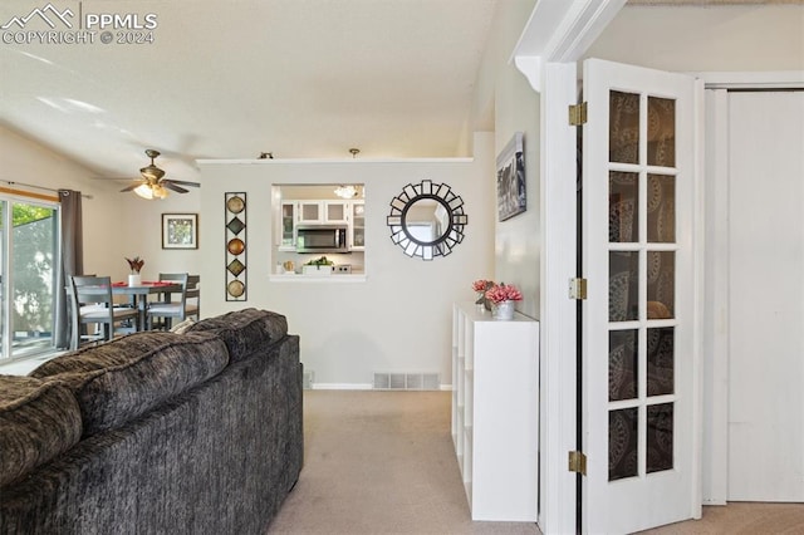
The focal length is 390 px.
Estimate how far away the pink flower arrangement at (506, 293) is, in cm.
188.8
